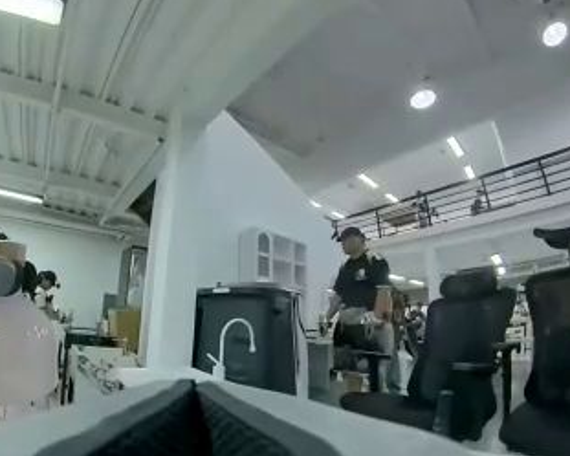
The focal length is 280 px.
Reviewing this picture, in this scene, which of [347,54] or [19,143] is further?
[347,54]

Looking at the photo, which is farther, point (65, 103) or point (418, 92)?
point (418, 92)

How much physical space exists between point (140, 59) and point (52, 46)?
2.514 feet

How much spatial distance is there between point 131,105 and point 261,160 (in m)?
2.43

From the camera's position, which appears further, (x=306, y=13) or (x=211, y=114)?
(x=211, y=114)

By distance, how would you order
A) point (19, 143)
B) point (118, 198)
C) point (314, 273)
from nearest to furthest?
1. point (19, 143)
2. point (118, 198)
3. point (314, 273)

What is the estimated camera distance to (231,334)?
178.4 centimetres

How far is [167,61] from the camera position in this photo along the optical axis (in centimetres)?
192.3

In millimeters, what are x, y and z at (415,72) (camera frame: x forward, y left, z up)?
(5899, -3084, 3404)

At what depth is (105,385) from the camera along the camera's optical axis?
1.48 meters

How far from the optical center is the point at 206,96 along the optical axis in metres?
2.00

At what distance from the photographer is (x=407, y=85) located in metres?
6.27

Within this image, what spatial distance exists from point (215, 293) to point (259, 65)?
1.66 m

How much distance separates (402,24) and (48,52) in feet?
19.18

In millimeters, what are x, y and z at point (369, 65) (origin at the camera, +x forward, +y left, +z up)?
(5752, -1990, 3470)

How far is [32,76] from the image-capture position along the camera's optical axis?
63.52 inches

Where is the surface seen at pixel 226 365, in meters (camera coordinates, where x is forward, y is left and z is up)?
(1.714, 0.354, -0.937)

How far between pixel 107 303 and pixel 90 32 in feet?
15.91

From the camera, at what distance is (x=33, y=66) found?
5.066ft

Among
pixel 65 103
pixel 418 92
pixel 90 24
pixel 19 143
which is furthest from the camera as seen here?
pixel 418 92

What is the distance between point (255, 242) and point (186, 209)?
66.22 inches

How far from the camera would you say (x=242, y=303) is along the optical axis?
184.2 centimetres

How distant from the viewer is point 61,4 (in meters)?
0.95
